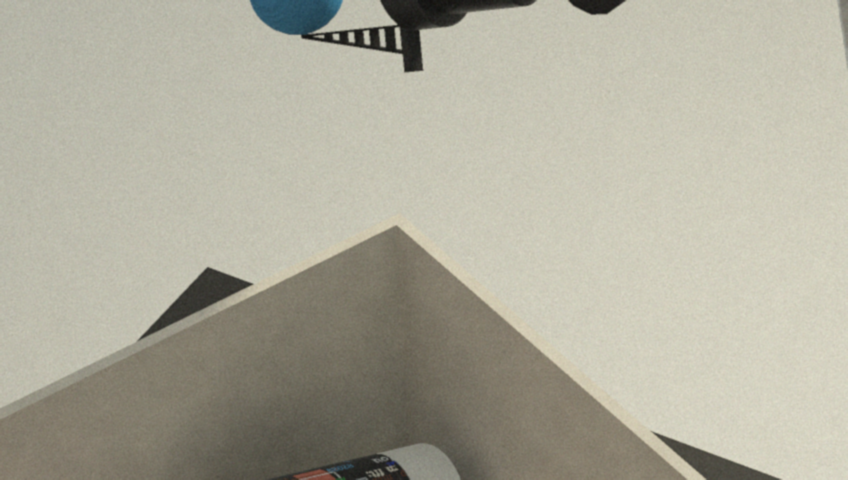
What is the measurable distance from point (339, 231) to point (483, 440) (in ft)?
5.267

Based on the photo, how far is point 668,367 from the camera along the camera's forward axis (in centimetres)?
297.5

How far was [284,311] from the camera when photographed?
155.5 centimetres

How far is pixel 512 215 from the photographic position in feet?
10.531

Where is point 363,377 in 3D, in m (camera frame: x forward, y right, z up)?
(1.642, -0.042, -0.096)

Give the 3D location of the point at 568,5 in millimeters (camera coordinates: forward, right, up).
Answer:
(3581, 219, 356)

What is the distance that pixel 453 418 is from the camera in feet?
5.346

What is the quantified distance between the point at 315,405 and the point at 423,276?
0.127 m

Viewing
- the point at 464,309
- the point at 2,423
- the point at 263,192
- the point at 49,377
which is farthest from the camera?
the point at 263,192

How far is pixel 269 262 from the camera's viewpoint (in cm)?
315.1

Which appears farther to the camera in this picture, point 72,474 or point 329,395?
point 329,395

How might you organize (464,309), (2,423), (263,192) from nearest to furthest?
(2,423), (464,309), (263,192)

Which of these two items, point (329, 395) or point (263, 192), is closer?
point (329, 395)

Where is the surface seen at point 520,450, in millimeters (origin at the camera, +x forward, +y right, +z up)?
(1563, 64, -139)

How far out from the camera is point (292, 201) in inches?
127.82

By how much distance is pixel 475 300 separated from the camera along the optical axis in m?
1.527

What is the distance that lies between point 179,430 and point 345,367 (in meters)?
0.133

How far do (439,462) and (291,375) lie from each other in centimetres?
11.7

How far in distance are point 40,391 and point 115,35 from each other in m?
2.141

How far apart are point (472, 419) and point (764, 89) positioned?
1.890m

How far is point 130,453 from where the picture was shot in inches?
60.53

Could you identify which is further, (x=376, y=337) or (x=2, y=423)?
(x=376, y=337)

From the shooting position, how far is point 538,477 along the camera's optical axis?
5.109 ft
